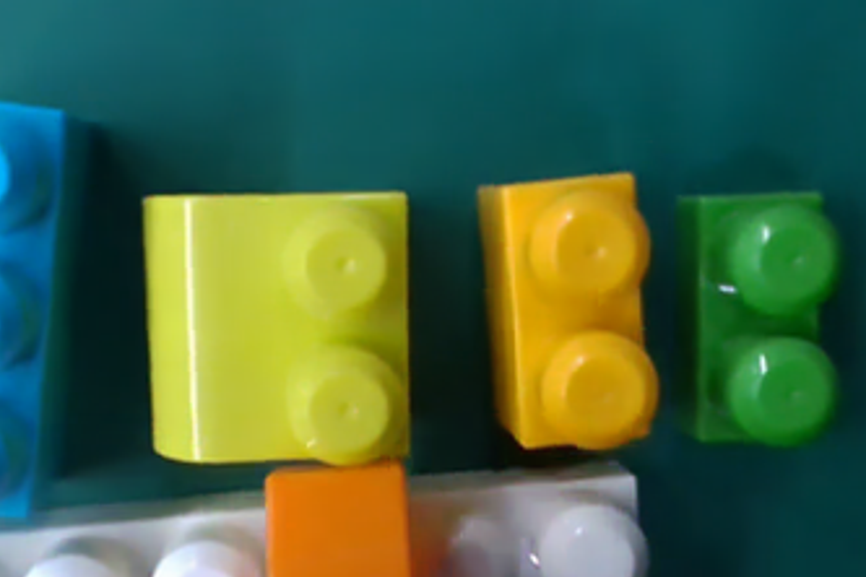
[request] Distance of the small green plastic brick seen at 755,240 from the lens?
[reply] 28.2 centimeters.
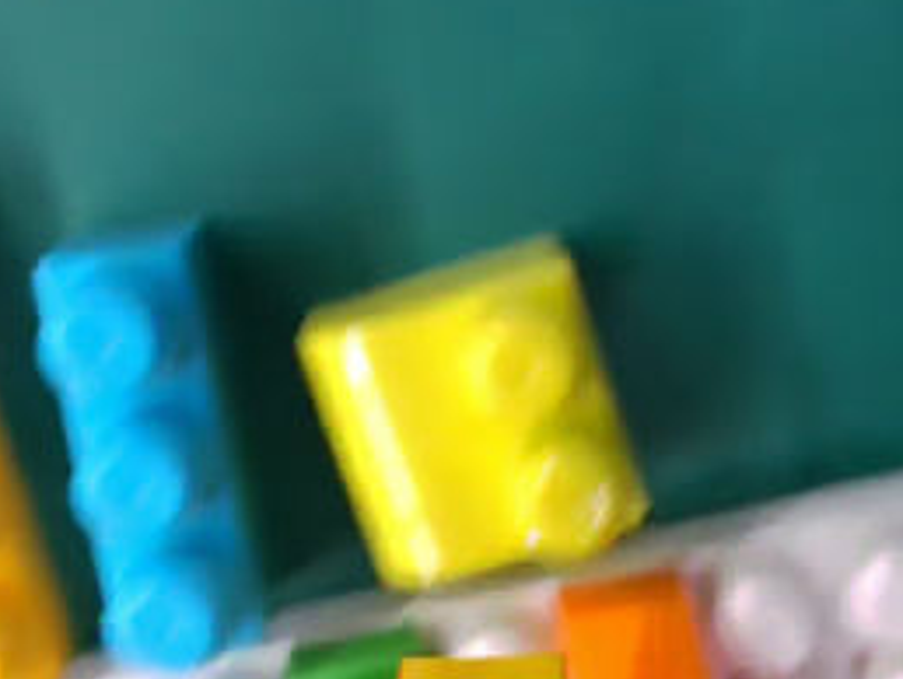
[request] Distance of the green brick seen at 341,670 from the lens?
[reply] 36.0 centimeters.
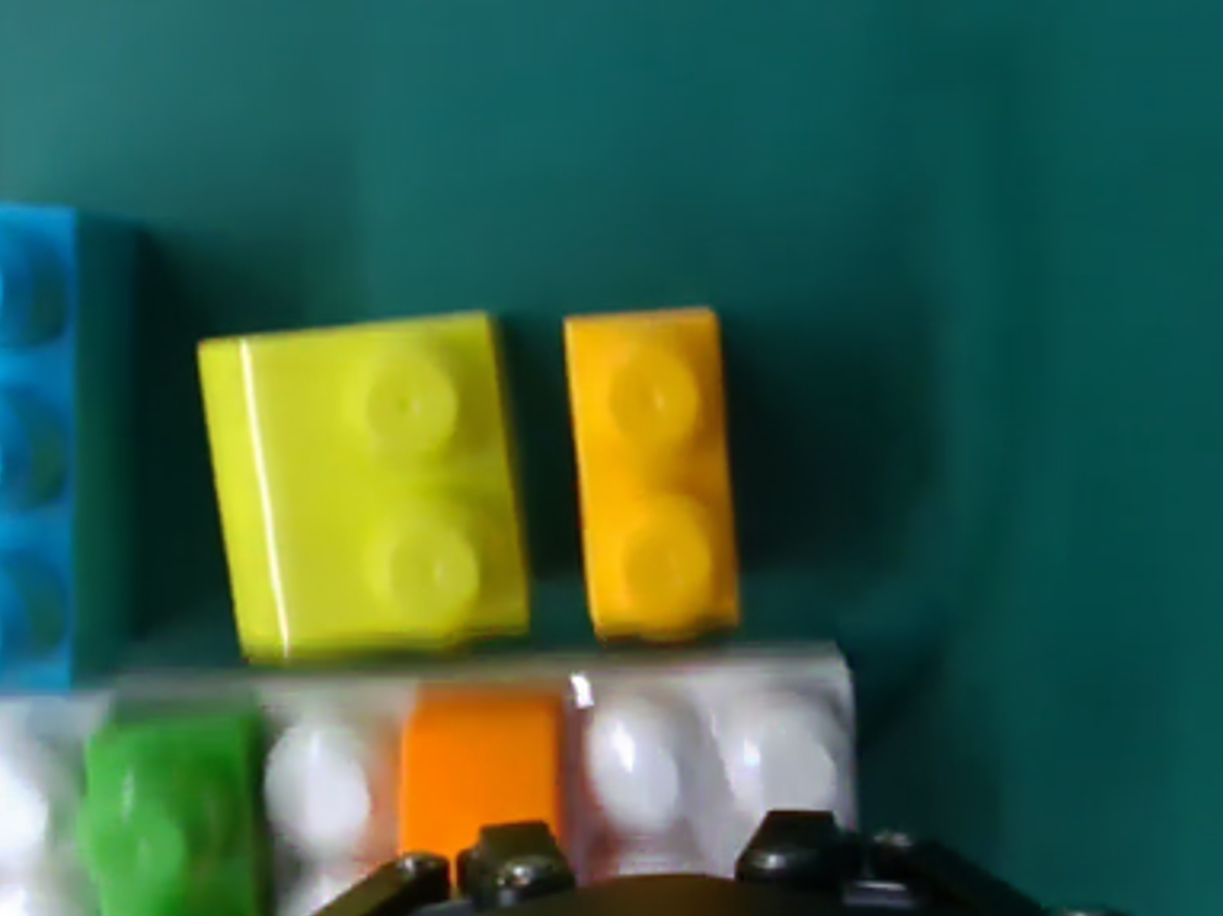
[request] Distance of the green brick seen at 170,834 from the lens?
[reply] 28.1 centimeters.
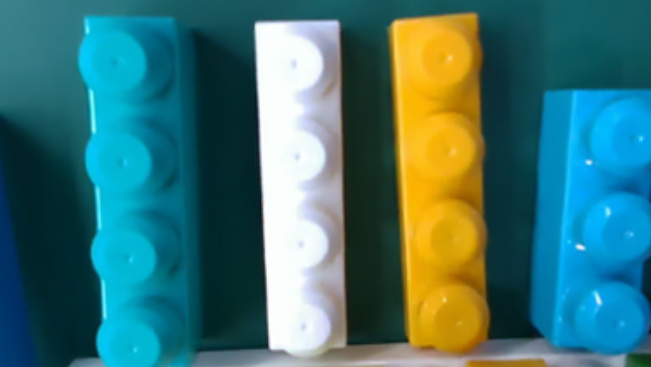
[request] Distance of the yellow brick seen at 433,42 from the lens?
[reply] 27.3 centimeters.
